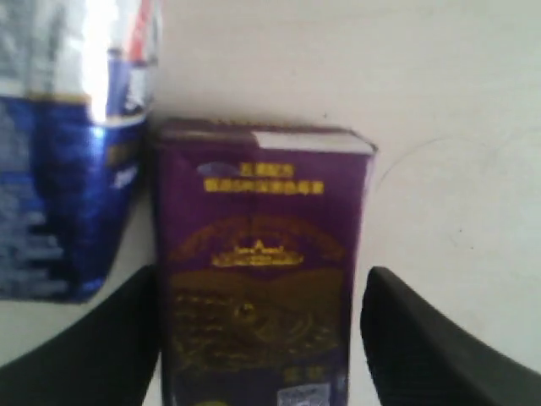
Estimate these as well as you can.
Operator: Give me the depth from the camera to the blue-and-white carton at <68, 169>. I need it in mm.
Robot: It's roughly 67 millimetres from the lens.
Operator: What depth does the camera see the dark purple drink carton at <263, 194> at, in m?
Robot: The dark purple drink carton at <263, 194> sits about 0.085 metres away.
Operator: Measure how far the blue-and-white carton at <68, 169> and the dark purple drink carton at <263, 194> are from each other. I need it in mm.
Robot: Estimated: 36 millimetres.
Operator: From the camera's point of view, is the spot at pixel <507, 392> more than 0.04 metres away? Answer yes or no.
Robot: Yes.
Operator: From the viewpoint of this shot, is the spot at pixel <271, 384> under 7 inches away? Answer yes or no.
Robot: Yes.
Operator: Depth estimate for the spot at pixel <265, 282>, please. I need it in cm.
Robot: Around 9.2 centimetres.
